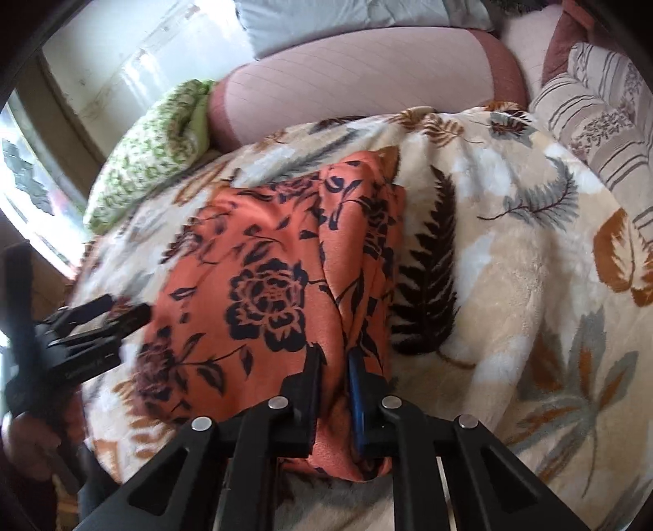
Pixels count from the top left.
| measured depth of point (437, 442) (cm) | 6.2 |
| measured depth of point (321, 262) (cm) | 14.6 |
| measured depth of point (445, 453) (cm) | 6.2 |
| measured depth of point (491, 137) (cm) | 26.8 |
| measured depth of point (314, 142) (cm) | 39.0 |
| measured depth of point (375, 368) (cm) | 12.2 |
